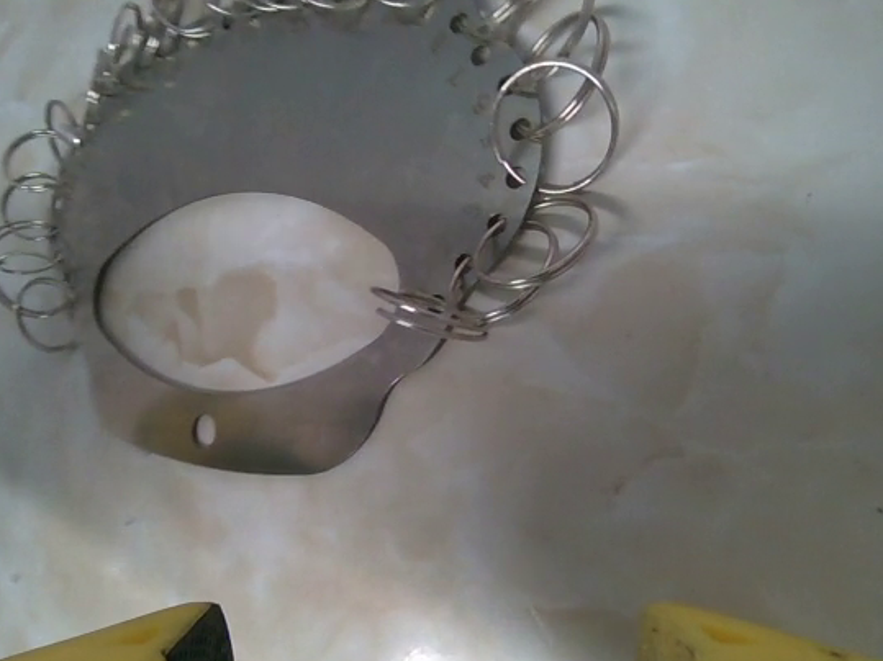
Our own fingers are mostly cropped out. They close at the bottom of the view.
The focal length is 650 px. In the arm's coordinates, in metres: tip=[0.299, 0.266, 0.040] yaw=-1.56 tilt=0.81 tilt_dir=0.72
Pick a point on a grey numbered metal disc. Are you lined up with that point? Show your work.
Grey numbered metal disc: at (356, 115)
Where the gripper would land if it went straight down: (517, 602)
Offset right in the image ≈ -0.036 m
Offset up in the image ≈ 0.104 m
Image right, in the arm's axes = (cos(yaw), sin(yaw)) = (cos(-1.56), sin(-1.56)) = (0.011, -1.000)
Image up, in the arm's axes = (-sin(yaw), cos(yaw)) = (1.000, 0.011)
Move = offset right * image right + offset up * image up = -0.036 * (0.011, -1.000) + 0.104 * (1.000, 0.011) = (0.104, 0.037) m
Goal = tip + move = (0.299, 0.266) + (0.104, 0.037) = (0.403, 0.303) m
Length of the move = sqrt(0.104^2 + 0.037^2) = 0.110 m
Lined up (within 0.02 m)? 0.110 >= 0.02, so no
